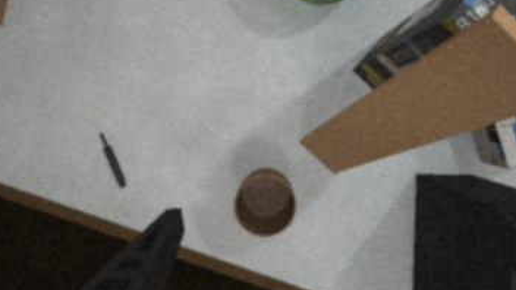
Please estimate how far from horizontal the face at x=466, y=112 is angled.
About 69°

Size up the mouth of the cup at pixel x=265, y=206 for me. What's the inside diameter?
About 2.0 inches

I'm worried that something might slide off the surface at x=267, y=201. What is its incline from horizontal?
About 0°

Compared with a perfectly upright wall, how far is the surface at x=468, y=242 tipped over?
About 0°

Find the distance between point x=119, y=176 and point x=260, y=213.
About 5.4 inches

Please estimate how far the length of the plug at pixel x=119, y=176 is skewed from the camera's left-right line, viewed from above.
About 68°

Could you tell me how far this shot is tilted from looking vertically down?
About 5°

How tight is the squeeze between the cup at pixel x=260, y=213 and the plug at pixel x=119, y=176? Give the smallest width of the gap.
About 4.2 inches

